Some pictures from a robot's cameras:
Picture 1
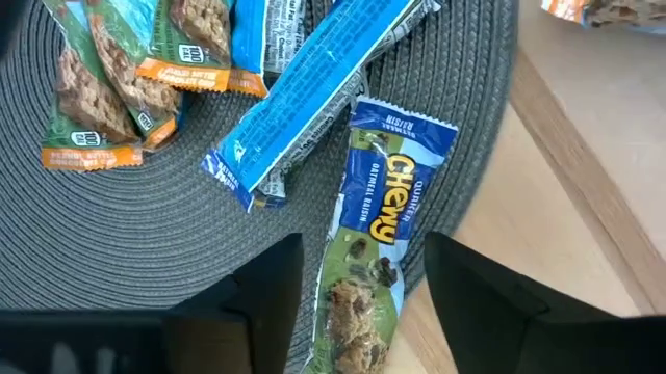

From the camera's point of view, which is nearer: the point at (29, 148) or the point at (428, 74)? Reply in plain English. Pretty sure it's the point at (428, 74).
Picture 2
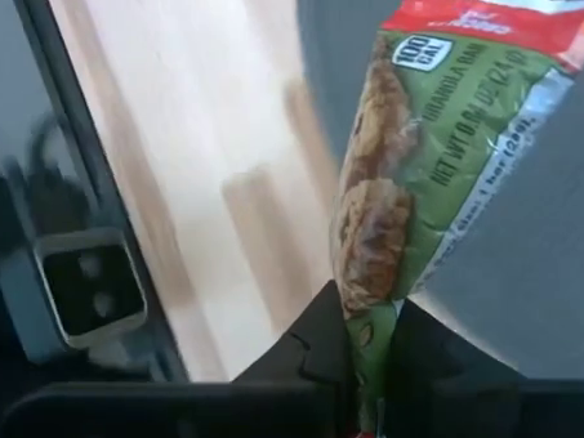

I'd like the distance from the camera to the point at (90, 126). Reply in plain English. Depth: 22 cm.
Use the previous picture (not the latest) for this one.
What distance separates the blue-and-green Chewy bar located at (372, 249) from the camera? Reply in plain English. Its depth is about 13 cm.
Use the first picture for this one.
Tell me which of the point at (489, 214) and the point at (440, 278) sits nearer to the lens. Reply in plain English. I'd say the point at (440, 278).
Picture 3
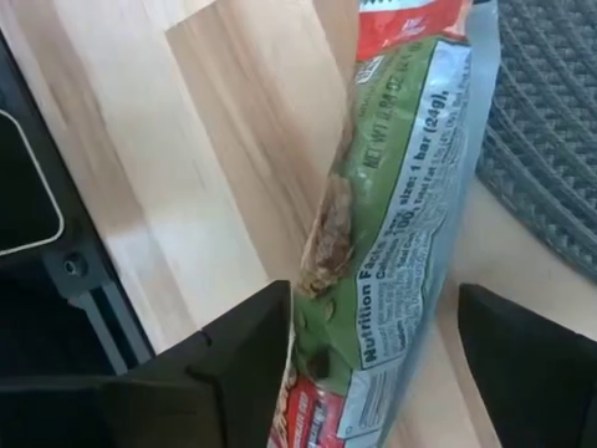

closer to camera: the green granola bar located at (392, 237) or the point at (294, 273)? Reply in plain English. The closer one is the green granola bar located at (392, 237).
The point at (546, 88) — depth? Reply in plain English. Its depth is about 9 cm.
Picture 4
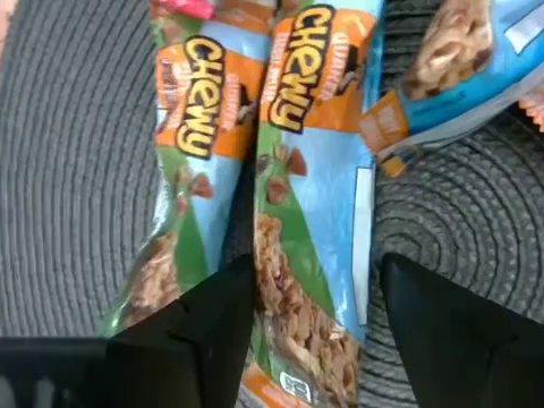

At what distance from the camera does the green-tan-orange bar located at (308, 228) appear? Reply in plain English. I'd say 9 cm.
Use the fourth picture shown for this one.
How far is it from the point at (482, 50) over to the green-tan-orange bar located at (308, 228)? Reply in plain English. roughly 5 cm
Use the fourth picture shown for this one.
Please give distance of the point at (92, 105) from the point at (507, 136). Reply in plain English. About 15 cm, straight-line.
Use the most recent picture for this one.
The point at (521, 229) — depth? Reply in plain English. It's 10 cm away.
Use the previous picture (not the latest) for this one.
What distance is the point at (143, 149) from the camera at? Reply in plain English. The depth is 13 cm.
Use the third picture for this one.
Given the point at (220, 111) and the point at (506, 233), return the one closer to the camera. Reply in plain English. The point at (506, 233), it seems.
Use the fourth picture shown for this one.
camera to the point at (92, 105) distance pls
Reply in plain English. Around 15 cm.
